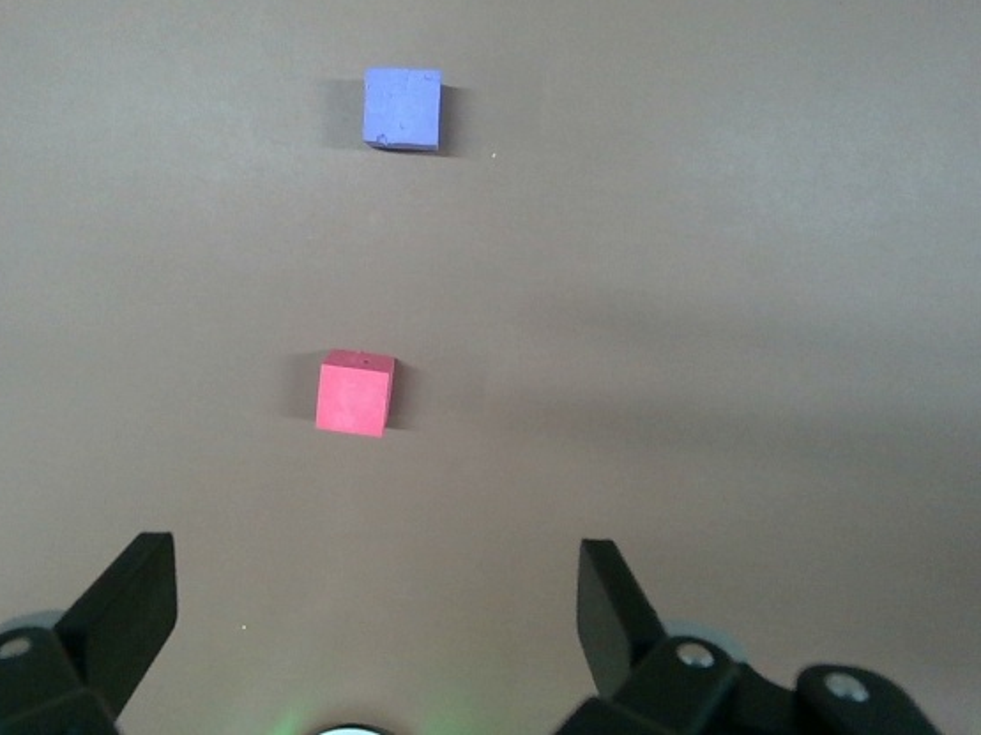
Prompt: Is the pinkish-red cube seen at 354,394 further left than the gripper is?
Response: Yes.

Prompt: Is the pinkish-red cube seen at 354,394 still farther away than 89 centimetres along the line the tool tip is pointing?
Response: No.

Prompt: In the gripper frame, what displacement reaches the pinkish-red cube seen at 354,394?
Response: Left: 4.8 centimetres, down: 4.2 centimetres, forward: 43.1 centimetres.

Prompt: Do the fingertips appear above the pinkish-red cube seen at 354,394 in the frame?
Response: No.

